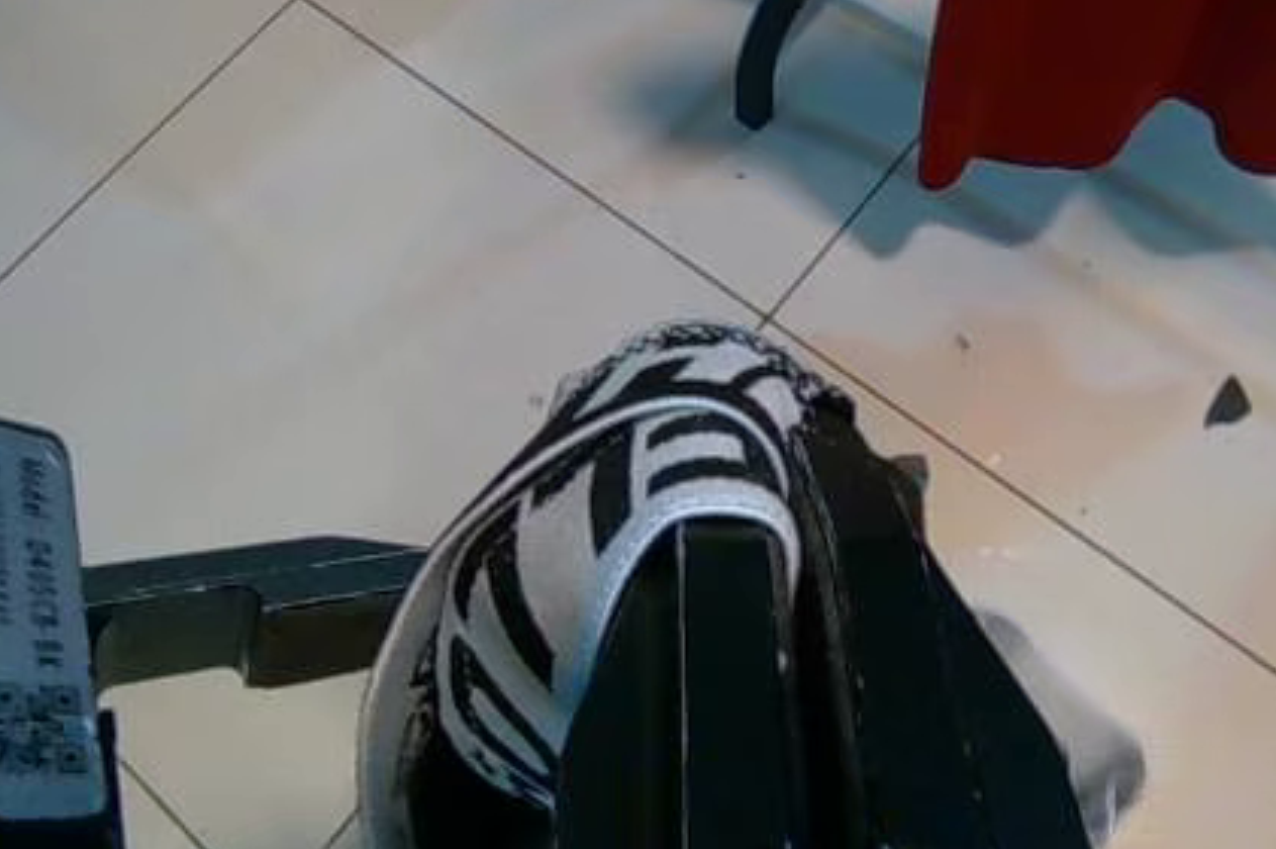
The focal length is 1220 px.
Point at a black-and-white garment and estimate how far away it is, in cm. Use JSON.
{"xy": [659, 438], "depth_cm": 9.7}
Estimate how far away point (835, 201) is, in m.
0.95
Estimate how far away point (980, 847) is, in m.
0.06
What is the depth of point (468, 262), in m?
0.96
